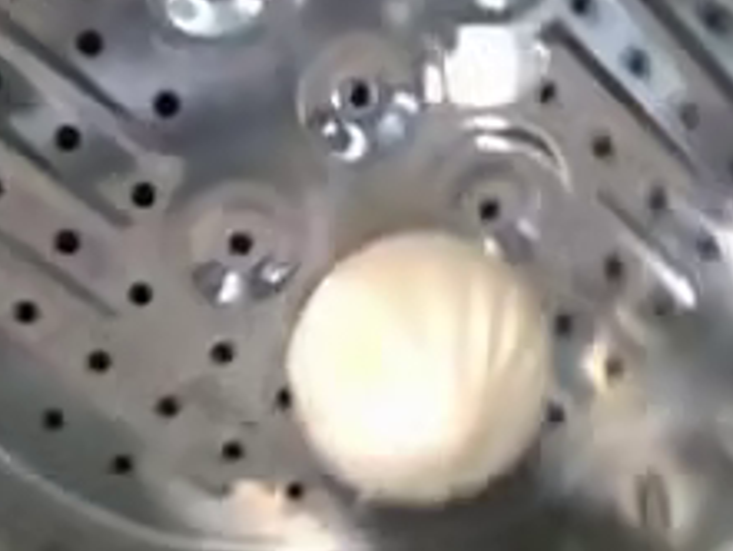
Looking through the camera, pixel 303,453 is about 12.6 in away.
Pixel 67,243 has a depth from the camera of 11.5 in.
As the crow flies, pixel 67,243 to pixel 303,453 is 3.6 in.
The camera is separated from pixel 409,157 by 12.0 in.
